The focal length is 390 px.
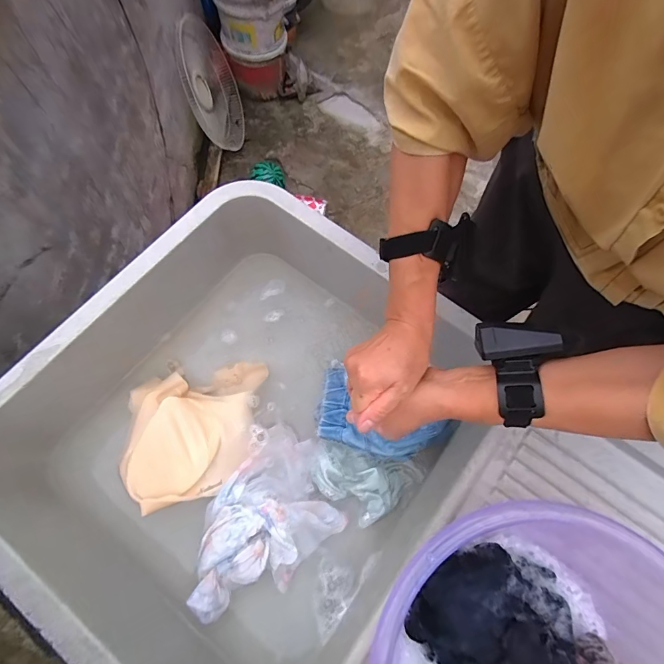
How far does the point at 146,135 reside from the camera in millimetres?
1147

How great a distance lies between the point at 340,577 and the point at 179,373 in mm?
388

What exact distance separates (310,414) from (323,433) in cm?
4.4

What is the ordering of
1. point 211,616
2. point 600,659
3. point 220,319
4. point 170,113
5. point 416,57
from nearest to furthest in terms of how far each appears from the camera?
point 416,57 < point 600,659 < point 211,616 < point 220,319 < point 170,113

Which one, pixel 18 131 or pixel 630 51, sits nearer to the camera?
pixel 630 51

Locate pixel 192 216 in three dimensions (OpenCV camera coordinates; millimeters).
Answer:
(-200, -165, 560)

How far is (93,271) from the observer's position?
0.874m

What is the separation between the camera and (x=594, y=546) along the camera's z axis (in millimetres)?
450

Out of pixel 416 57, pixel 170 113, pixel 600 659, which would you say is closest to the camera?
pixel 416 57

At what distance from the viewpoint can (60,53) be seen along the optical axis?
0.775m

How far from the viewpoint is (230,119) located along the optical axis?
1.727 metres

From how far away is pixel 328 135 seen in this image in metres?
1.735

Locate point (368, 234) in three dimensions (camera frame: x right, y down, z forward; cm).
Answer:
(14.3, -37.8, 152.0)

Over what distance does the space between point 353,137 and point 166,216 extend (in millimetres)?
912

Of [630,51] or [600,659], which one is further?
[600,659]

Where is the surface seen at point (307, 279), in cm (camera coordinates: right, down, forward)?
(-4.4, -9.1, 68.5)

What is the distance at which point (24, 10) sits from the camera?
676 millimetres

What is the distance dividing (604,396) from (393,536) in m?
0.354

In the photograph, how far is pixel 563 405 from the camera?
12.57 inches

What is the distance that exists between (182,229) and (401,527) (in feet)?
1.705

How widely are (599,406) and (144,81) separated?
1365 mm

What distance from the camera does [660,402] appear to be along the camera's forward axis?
284mm

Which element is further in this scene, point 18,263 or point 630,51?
point 18,263
